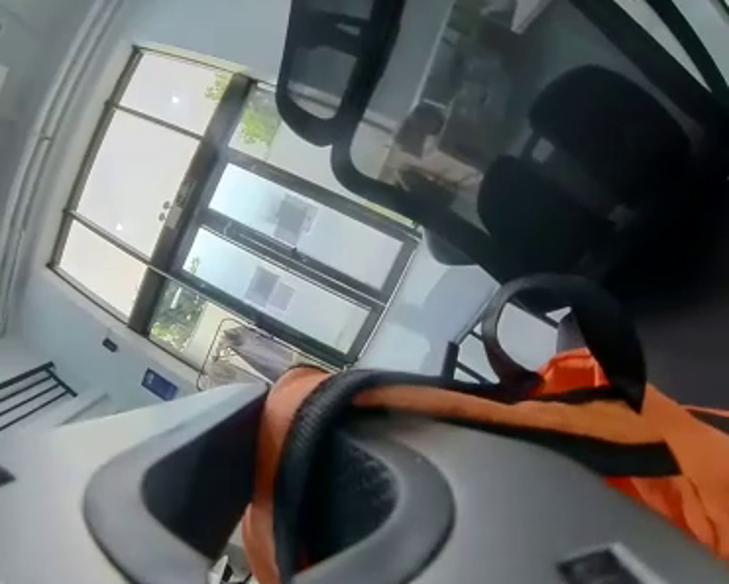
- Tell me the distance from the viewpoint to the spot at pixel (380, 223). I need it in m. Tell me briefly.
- Around 3.24 m.
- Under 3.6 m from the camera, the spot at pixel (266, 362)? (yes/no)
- yes
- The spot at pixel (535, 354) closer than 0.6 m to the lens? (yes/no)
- no
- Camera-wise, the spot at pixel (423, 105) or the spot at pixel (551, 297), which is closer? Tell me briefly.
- The nearer one is the spot at pixel (423, 105).
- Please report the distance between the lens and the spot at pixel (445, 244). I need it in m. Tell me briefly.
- That's 0.82 m.
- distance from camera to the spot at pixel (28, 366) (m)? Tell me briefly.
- Roughly 2.42 m from the viewpoint.
